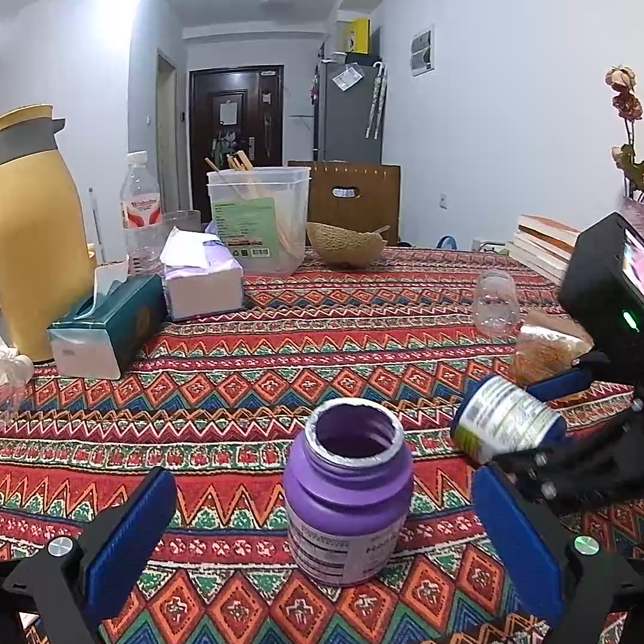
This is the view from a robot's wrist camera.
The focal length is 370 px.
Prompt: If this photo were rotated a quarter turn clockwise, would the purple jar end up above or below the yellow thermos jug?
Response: below

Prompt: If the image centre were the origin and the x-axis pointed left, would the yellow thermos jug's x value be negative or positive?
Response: positive

